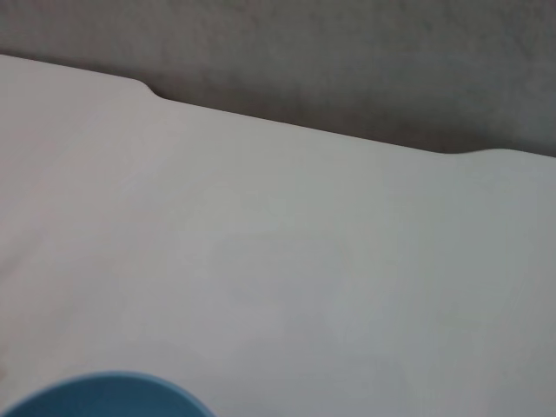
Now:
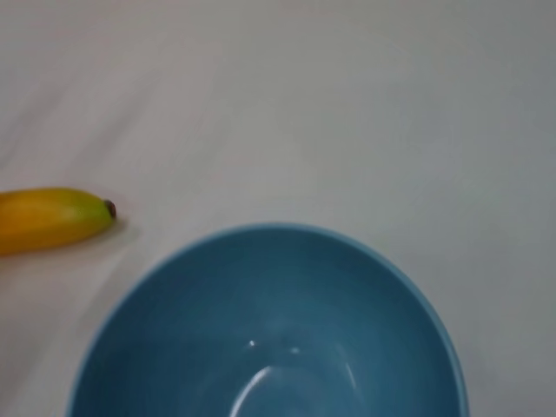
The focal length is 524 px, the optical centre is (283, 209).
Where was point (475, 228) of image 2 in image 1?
[305, 384]
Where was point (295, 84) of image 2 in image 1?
[176, 247]
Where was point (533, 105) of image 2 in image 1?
[361, 281]
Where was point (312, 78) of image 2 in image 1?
[191, 243]
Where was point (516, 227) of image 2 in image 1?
[337, 385]
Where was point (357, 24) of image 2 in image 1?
[235, 201]
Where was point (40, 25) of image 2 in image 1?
out of view
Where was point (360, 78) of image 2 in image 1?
[231, 246]
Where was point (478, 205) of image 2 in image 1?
[309, 364]
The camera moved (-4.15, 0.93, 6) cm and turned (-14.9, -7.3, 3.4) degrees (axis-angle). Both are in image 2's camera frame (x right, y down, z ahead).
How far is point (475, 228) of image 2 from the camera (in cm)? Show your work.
In image 1: (305, 384)
Lens distortion: small
Without the rotation = (305, 384) rotated by (14.9, 7.3, -3.4) degrees = (376, 240)
Parallax in x = 376 − 475 = -99 px
Pixels from centre = 376 − 283 = 93 px
Depth = (focal length × move right − pixels from centre × move ahead) / parallax = (524 × (-4.15) − 93 × 6) / (-99) = (-2174.6 − 558) / (-99) = -2732.6 / (-99) = 27.6 cm
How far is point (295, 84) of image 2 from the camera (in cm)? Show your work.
In image 1: (176, 247)
Lens distortion: small
Without the rotation = (176, 247) rotated by (14.9, 7.3, -3.4) degrees = (242, 114)
Parallax in x = 242 − 295 = -53 px
Pixels from centre = 242 − 283 = -41 px
Depth = (focal length × move right − pixels from centre × move ahead) / parallax = (524 × (-4.15) − (-41) × 6) / (-53) = (-2174.6 − (-246)) / (-53) = -1928.6 / (-53) = 36.4 cm
